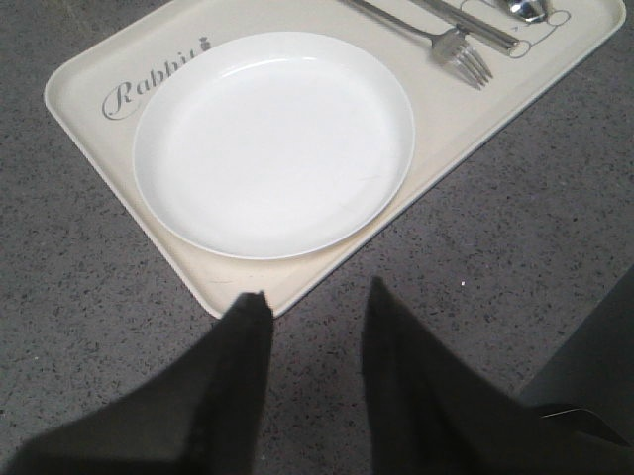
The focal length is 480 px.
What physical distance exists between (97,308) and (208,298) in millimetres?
69

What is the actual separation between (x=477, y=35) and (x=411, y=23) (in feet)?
0.171

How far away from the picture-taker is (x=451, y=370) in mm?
83

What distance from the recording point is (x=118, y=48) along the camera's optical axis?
394mm

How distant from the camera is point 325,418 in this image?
25.0cm

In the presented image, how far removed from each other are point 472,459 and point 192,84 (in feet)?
1.116

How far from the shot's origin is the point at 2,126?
0.369m

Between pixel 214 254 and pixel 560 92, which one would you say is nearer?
pixel 214 254

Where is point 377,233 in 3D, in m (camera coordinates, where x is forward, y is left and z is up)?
(0.298, -0.037, -0.011)

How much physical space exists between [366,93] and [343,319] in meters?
0.162

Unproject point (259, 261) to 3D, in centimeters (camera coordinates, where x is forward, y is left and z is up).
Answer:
(29.4, 3.6, -2.8)

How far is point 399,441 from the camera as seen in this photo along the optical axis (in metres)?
0.088

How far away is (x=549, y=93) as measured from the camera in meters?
0.342

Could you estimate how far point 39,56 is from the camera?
1.331 ft

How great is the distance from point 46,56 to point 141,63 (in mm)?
86

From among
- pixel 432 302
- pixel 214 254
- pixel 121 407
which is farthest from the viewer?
pixel 214 254

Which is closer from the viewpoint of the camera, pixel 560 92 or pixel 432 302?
pixel 432 302

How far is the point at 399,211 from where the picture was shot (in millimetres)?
298

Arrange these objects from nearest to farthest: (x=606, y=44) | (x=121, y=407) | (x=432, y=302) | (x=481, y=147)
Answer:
1. (x=121, y=407)
2. (x=432, y=302)
3. (x=481, y=147)
4. (x=606, y=44)

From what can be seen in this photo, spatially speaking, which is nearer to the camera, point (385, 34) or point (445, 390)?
point (445, 390)

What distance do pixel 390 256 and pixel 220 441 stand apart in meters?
0.225

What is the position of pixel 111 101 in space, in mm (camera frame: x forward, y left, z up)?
(371, 156, 87)

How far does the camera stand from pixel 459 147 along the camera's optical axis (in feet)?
1.066
